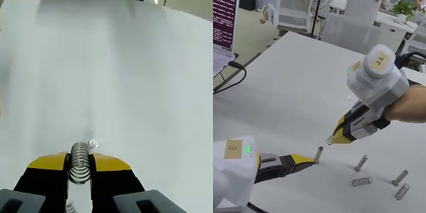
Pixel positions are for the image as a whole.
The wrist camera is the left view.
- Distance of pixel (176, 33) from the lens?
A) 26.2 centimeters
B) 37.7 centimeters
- B
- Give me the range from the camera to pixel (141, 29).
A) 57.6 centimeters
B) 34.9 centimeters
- B
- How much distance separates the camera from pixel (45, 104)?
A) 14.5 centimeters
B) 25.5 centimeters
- B
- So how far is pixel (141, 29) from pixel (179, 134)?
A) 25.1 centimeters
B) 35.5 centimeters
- A
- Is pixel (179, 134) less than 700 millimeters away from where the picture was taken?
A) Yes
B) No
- A
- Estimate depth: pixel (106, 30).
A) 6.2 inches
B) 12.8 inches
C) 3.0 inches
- B
